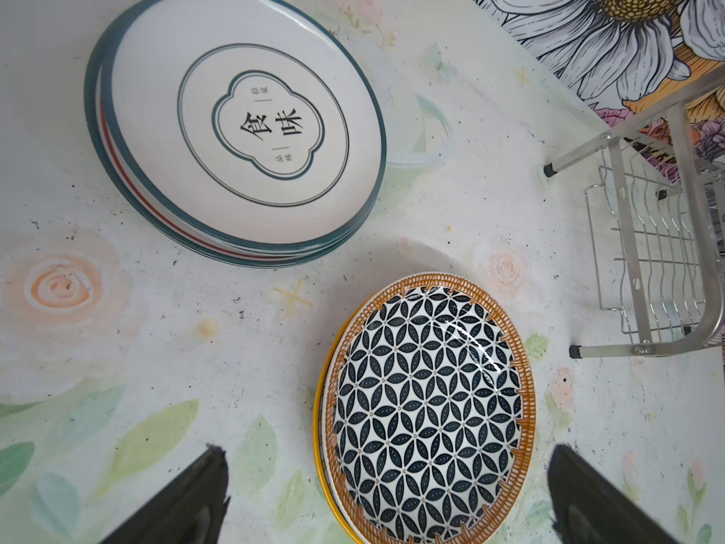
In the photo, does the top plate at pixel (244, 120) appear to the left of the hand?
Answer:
Yes.
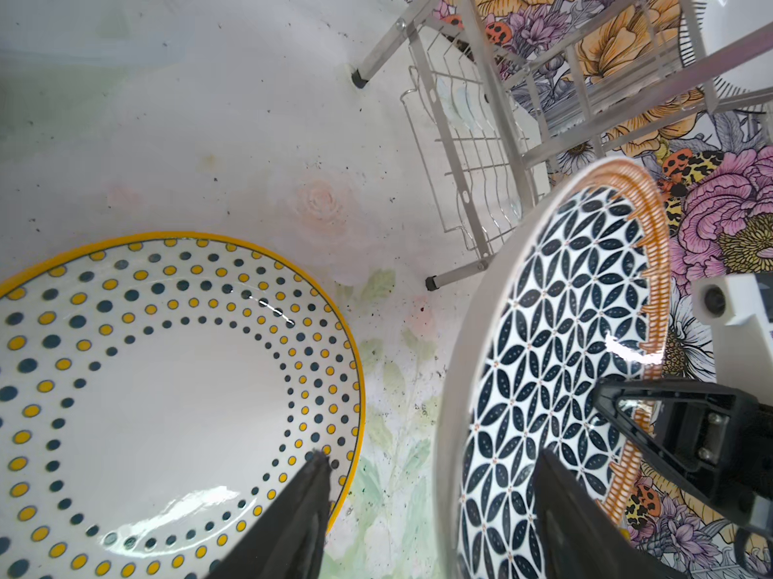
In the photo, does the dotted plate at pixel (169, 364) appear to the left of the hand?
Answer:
Yes.
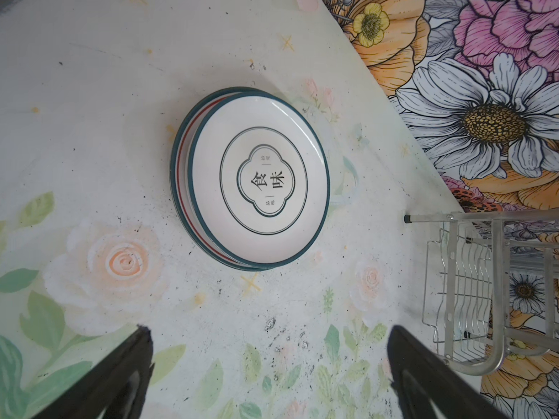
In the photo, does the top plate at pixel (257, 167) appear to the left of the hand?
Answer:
Yes.
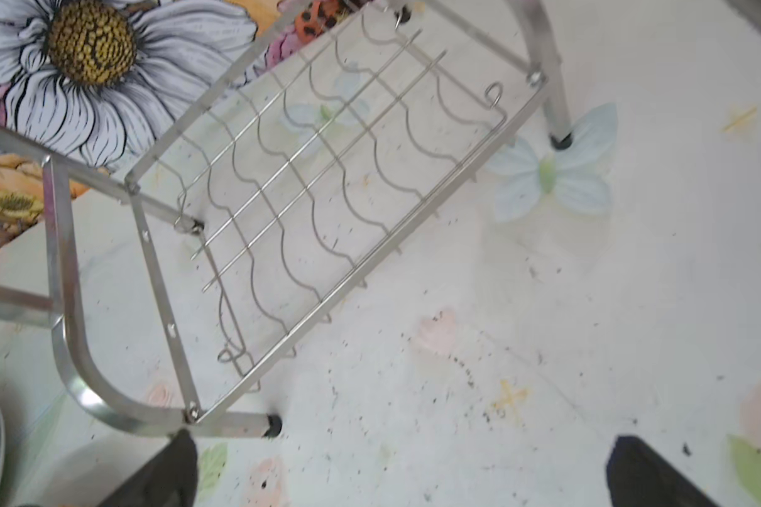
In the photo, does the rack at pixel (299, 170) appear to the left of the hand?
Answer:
Yes.
